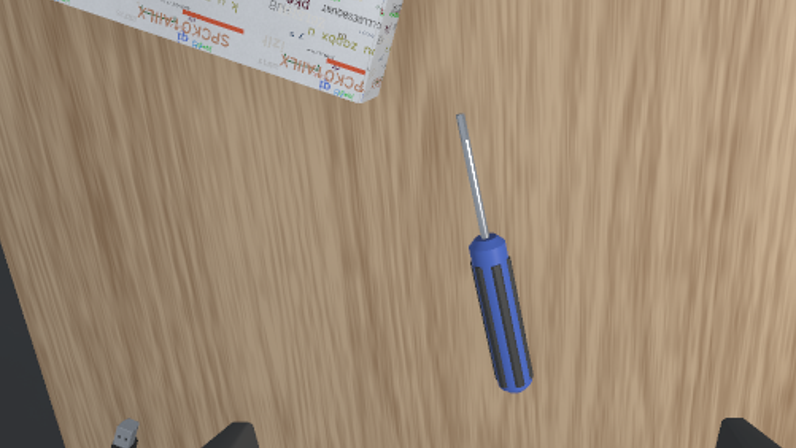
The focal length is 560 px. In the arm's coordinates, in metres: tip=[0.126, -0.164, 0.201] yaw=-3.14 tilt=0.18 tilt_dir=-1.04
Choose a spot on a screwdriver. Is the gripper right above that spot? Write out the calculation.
Screwdriver: at (496, 291)
Where the gripper would land: (508, 243)
Gap right in the image: about -0.004 m
Gap up in the image: about -0.015 m
Image right, in the arm's axes = (cos(yaw), sin(yaw)) = (cos(-3.14), sin(-3.14)) = (-1.000, -0.002)
Image up, in the arm's axes = (-sin(yaw), cos(yaw)) = (0.002, -1.000)
Move = gap right * image right + gap up * image up = -0.004 * (-1.000, -0.002) + (-0.015) * (0.002, -1.000) = (0.004, 0.015) m
Goal = tip + move = (0.126, -0.164) + (0.004, 0.015) = (0.130, -0.149) m
Length of the move = sqrt(0.004^2 + 0.015^2) = 0.016 m
Lined up (within 0.02 m)? 0.016 < 0.02, so yes
